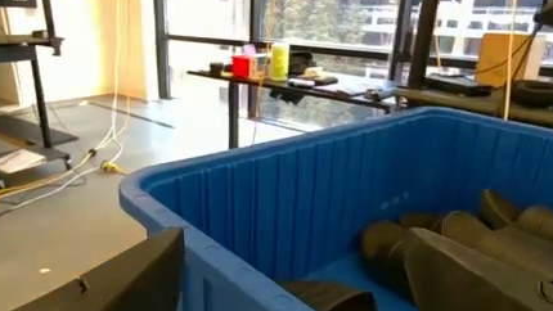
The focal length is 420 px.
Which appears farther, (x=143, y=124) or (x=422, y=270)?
(x=143, y=124)

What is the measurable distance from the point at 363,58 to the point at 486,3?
43.74 inches

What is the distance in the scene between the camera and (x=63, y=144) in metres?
3.799

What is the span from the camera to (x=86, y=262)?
6.728ft

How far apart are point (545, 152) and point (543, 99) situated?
1.817 feet

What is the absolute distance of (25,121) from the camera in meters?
4.298

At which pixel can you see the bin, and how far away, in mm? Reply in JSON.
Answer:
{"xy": [228, 204], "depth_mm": 430}

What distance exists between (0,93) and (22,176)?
298.5 cm

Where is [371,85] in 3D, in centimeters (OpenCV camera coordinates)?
(57.0, -42.2, 257.9)

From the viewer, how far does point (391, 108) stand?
2115mm

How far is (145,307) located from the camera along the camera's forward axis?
0.250ft

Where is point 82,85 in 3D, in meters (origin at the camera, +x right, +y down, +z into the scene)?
(-2.554, -0.923, 5.418)

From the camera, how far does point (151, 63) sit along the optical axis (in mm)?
5764

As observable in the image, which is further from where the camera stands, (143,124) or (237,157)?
(143,124)

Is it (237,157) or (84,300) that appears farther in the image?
(237,157)

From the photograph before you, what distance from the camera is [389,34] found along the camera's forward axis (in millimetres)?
3929

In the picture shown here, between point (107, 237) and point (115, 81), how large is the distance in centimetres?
399.4

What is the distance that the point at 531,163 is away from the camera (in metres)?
0.568
